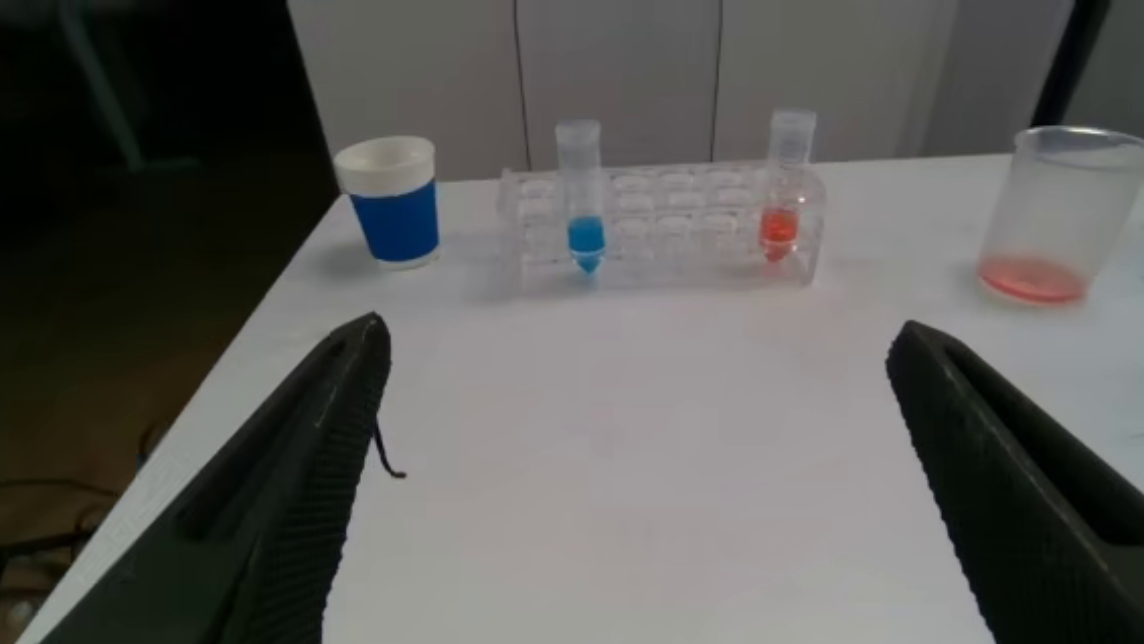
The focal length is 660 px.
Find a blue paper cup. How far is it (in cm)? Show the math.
Location: (383, 165)
Edges: (383, 139), (390, 266)
Apparent size = sqrt((390 - 383)**2 + (266 - 139)**2) = 127 px
Real size ~ 10.6 cm
Distance = focal length * real size / apparent size = 660 * 10.6 / 127 = 55.1 cm
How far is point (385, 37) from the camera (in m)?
1.185
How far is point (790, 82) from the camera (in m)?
1.227
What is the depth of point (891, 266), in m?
0.517
